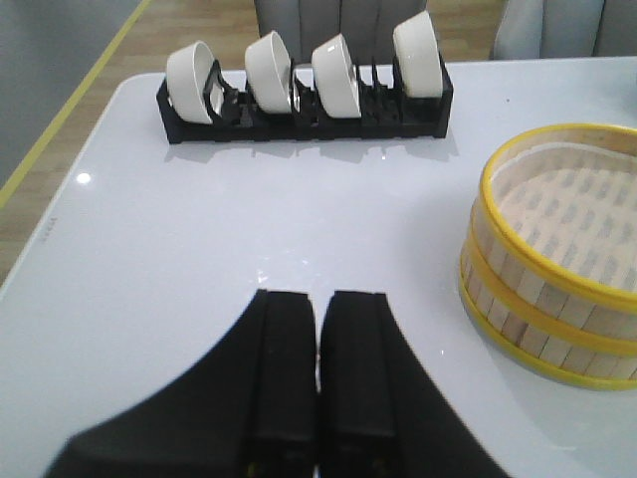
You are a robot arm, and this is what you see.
Q1. Who's farther from the camera here, the spot at <585, 130> or the spot at <572, 17>? Reply in plain English.
A1. The spot at <572, 17> is deeper.

Q2. From where this photo was taken, how far away is the spot at <393, 81>? Reply in plain English.
A2. The depth is 30.0 inches.

Q3. Could you check which is nearer to the camera, the spot at <66, 354> or the spot at <49, 147>? Reply in plain English.
A3. Going with the spot at <66, 354>.

Q4. What's the depth to the spot at <478, 215>? Reply in plain English.
A4. 17.2 inches or so.

Q5. Camera-to-spot at <9, 385> range? Reply in plain English.
A5. About 17.5 inches.

